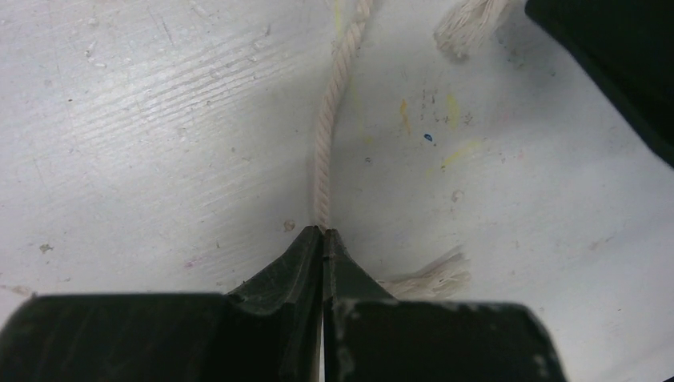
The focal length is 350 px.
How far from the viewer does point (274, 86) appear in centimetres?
13.5

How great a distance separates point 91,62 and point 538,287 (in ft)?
0.742

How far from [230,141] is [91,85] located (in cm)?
5.1

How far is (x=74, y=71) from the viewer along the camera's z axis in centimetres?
12.1

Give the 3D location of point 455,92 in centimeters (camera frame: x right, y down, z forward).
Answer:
(5.1, -4.2, 14.9)

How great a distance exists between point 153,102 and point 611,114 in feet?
0.671

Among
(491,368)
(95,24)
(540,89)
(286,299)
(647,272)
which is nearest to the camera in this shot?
(491,368)

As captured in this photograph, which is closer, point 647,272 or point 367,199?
point 367,199

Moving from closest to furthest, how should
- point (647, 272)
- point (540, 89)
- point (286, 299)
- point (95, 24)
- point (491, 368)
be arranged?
point (491, 368)
point (286, 299)
point (95, 24)
point (540, 89)
point (647, 272)

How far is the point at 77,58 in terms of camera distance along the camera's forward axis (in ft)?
0.393

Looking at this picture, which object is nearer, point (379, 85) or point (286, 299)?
point (286, 299)

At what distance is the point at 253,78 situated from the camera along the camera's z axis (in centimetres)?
13.3

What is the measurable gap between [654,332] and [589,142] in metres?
0.136

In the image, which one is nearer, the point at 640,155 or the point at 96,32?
the point at 96,32

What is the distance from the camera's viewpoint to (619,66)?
9.6 centimetres

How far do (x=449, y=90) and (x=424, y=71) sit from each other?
0.56 inches

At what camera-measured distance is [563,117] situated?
162mm

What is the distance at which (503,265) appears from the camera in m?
0.176

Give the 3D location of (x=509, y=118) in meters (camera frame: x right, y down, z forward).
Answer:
(0.078, -0.033, 0.157)

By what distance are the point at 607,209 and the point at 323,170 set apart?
0.152 metres

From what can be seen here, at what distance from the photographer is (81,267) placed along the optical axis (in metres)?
0.137

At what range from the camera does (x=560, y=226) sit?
6.96 inches

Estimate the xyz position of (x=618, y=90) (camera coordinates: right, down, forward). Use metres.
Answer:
(0.075, -0.027, 0.092)
